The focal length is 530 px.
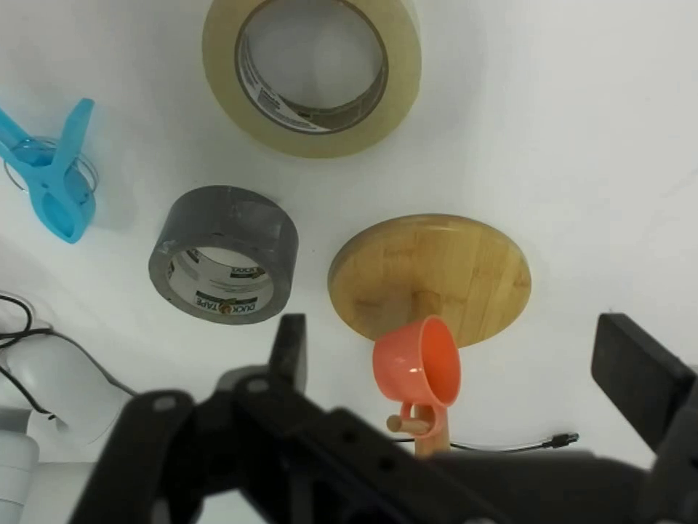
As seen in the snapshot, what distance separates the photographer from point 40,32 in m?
0.31

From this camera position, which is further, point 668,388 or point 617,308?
point 617,308

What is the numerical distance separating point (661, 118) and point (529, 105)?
80 mm

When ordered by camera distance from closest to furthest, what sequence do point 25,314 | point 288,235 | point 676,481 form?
1. point 676,481
2. point 288,235
3. point 25,314

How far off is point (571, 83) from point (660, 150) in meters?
0.08

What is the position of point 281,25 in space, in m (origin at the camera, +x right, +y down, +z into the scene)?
(-0.037, -0.130, 0.294)

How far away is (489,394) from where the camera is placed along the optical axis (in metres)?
0.57

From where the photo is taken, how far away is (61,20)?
11.84 inches

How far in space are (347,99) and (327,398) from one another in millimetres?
372

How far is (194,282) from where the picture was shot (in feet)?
1.35

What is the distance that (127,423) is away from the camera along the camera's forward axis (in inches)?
3.99

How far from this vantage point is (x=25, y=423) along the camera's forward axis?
1.755ft

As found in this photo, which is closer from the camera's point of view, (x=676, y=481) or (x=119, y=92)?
(x=676, y=481)

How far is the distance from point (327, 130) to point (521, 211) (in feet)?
0.51

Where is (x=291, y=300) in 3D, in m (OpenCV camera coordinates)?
(-0.050, 0.033, 0.466)

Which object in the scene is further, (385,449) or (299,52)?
(299,52)

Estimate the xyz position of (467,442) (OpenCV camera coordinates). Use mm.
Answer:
(146, 222, 656)

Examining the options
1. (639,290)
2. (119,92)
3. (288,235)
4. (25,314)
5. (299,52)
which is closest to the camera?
(299,52)

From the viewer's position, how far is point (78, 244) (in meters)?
0.43

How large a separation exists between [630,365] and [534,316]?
13.45 inches

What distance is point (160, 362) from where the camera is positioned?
1.847 feet

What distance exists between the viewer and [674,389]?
0.403 feet

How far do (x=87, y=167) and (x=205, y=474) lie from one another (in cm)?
32.1
